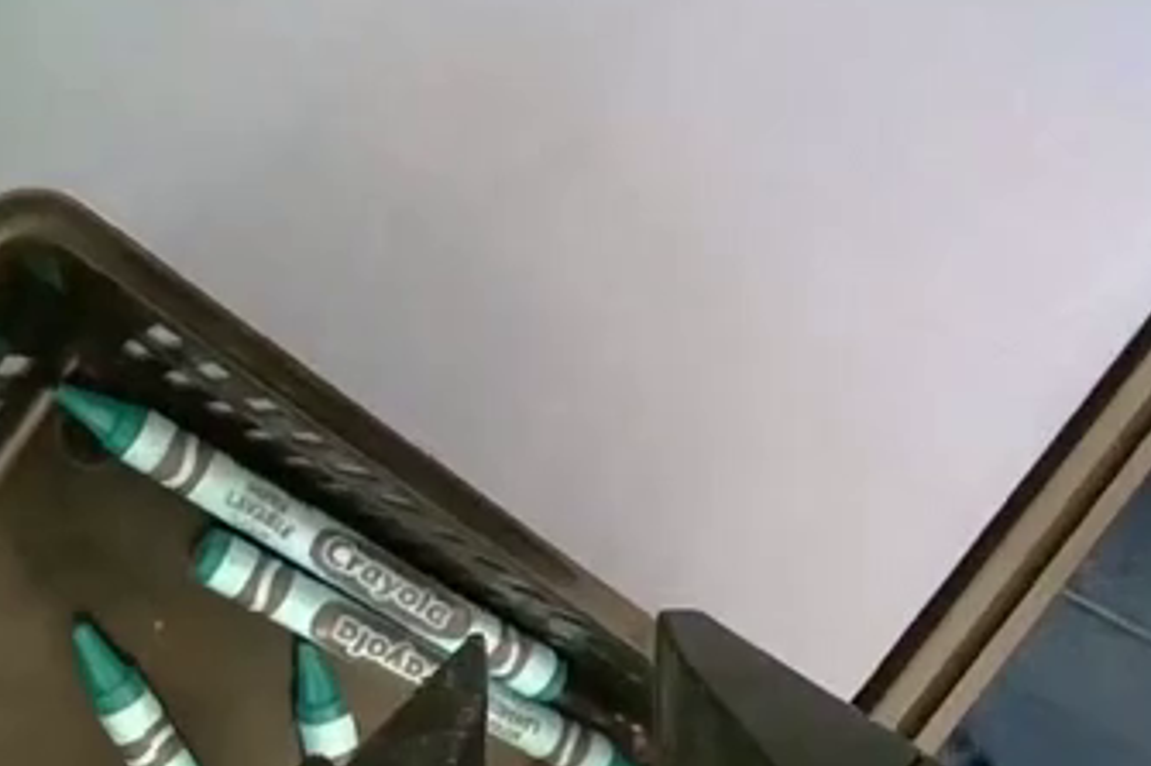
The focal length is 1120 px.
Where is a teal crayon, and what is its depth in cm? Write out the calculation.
Location: (159, 448)
Edge pixels: (59, 389), (560, 689)
Span in the image = √((560 - 59)² + (689 - 389)²) = 584 px
Actual span ≈ 9.1 cm
Depth = focal length · actual span / span in the image = 1120 · 9.1 / 584 = 17.5 cm
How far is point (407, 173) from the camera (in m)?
0.173
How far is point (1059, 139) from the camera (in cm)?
20.8
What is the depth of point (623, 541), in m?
0.197
